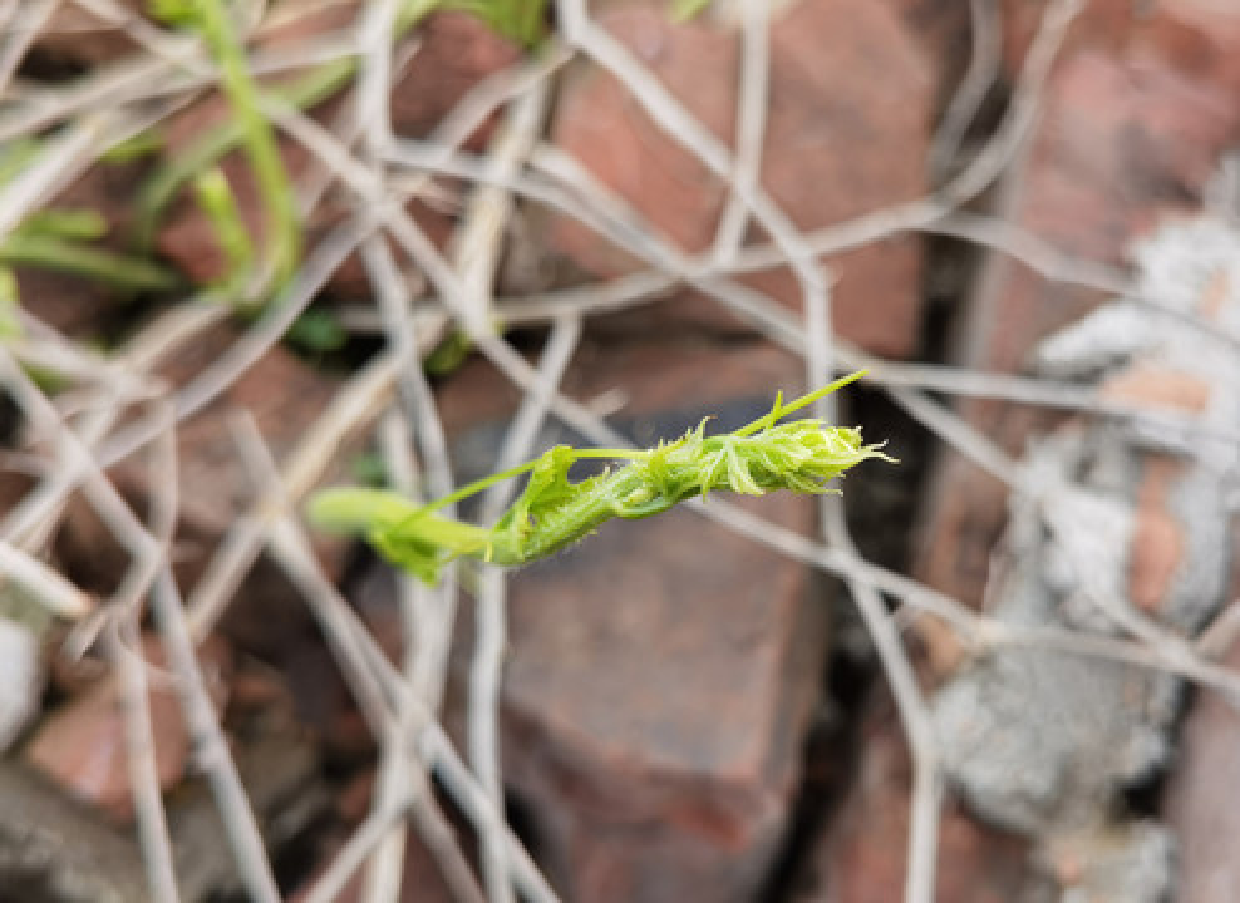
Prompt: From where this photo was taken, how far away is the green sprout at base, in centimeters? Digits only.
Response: 22.4

